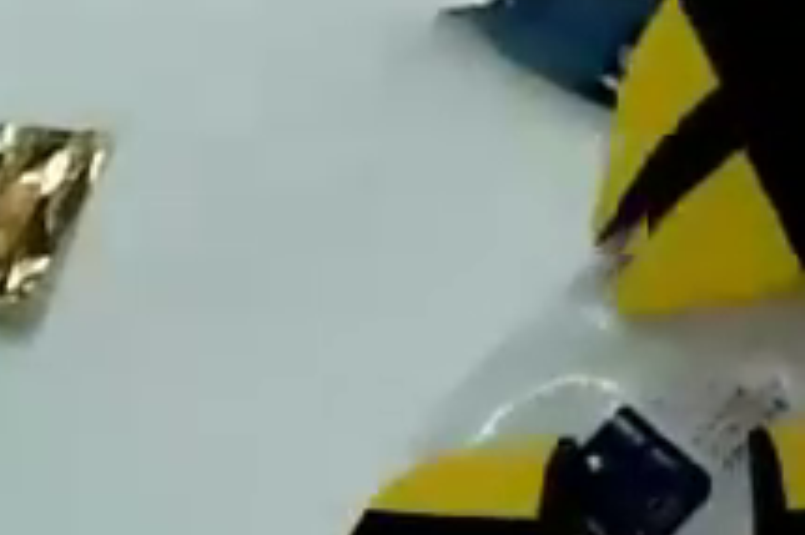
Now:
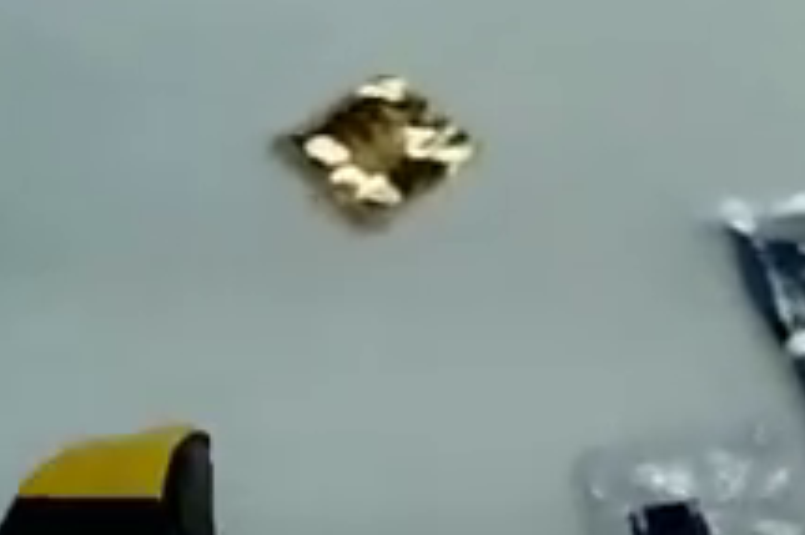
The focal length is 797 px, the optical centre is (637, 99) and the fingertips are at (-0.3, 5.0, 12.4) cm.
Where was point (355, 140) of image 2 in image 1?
out of view
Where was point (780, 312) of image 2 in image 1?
[579, 56]
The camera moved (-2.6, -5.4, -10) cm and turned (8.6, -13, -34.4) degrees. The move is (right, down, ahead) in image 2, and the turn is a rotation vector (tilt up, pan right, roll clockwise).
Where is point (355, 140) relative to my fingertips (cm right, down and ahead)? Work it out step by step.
In image 1: out of view, so can't triangulate
Estimated depth: about 30.4 cm
Right of the camera: about -11.3 cm
Down from the camera: about 1.7 cm
From the fingertips = (right, down, depth) - fingertips = (-11.3, 1.7, 30.4) - (-0.3, 5.0, 12.4) = (-11.0, -3.3, 18.0) cm
Is that point where the fingertips would close? no
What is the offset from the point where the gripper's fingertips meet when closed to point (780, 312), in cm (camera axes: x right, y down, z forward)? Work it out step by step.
In image 1: (579, 56)
Lens distortion: too large to triangulate
Estimated depth: about 27.8 cm
Right of the camera: about 5.2 cm
Down from the camera: about 7.7 cm
From the fingertips = (right, down, depth) - fingertips = (5.2, 7.7, 27.8) - (-0.3, 5.0, 12.4) = (5.5, 2.7, 15.4) cm
Is that point where the fingertips would close? no
